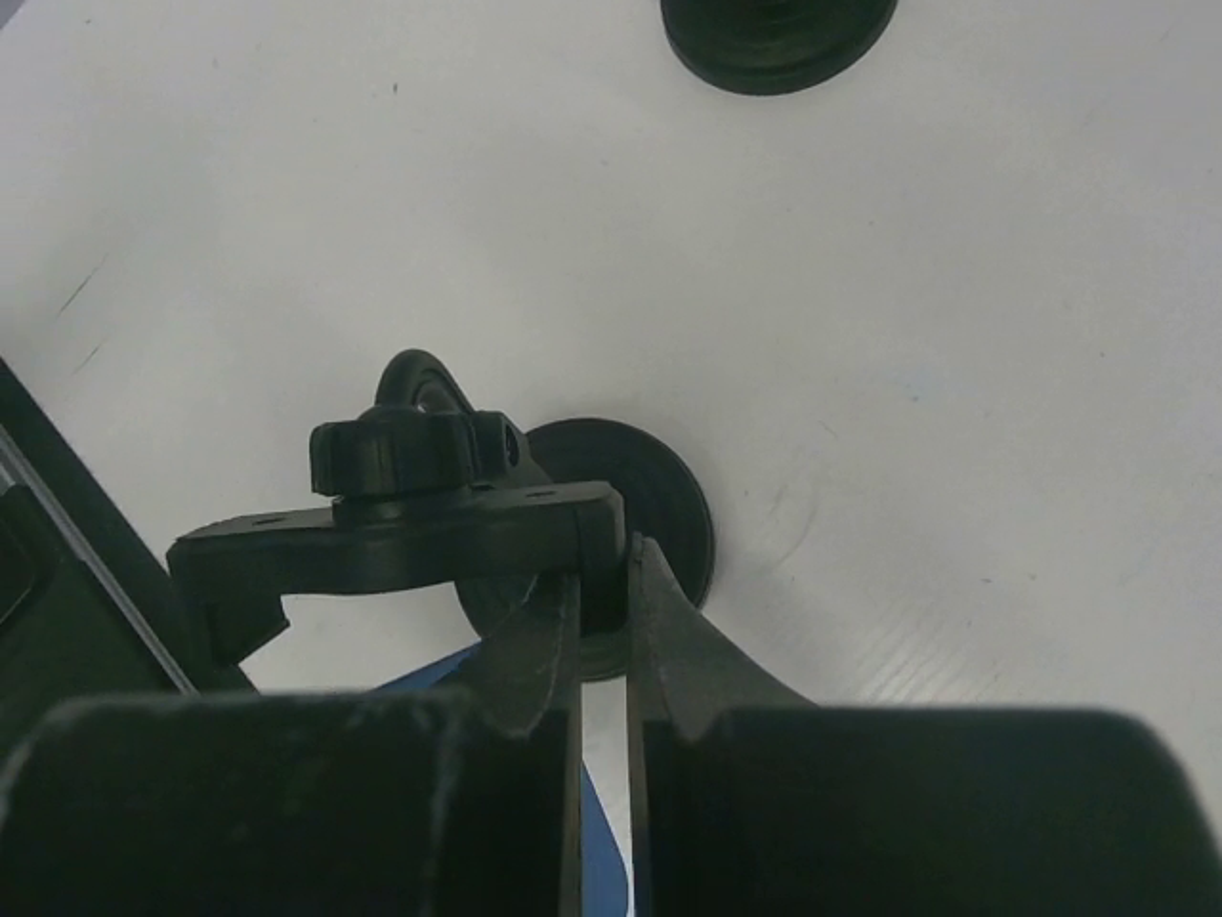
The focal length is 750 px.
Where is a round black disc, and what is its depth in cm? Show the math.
Pixel: (745, 46)
Edge pixels: (673, 47), (871, 47)
Size in the image = 871 - 673 = 198 px
Physical size: about 9.2 cm
Distance from the camera = focal length * physical size / size in the image = 750 * 9.2 / 198 = 34.8 cm
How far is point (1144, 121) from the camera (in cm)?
30.8
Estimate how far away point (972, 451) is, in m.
0.300
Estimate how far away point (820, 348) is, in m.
0.323
